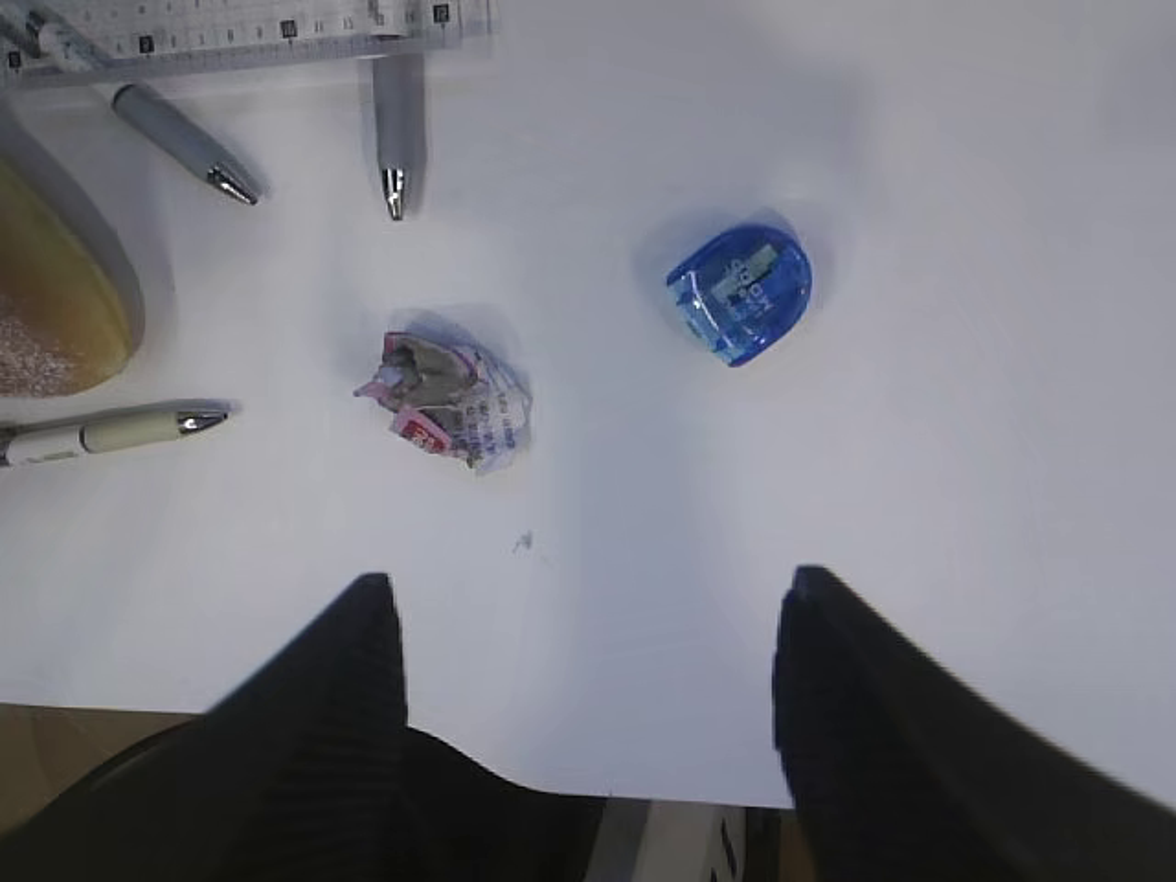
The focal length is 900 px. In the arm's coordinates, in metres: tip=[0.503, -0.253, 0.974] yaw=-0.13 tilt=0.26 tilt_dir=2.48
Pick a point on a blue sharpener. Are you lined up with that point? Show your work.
Blue sharpener: at (741, 293)
Spot straight below the gripper: (691, 335)
Offset right in the image ~ 0.015 m
Offset up in the image ~ 0.014 m
Image right, in the arm's axes = (cos(yaw), sin(yaw)) = (cos(-0.13), sin(-0.13)) = (0.992, -0.130)
Image up, in the arm's axes = (-sin(yaw), cos(yaw)) = (0.130, 0.992)
Move = offset right * image right + offset up * image up = 0.015 * (0.992, -0.130) + 0.014 * (0.130, 0.992) = (0.017, 0.012) m
Goal = tip + move = (0.503, -0.253) + (0.017, 0.012) = (0.520, -0.241) m
Length of the move = sqrt(0.017**2 + 0.012**2) = 0.021 m
Lined up (within 0.02 m)? 0.021 >= 0.02, so no
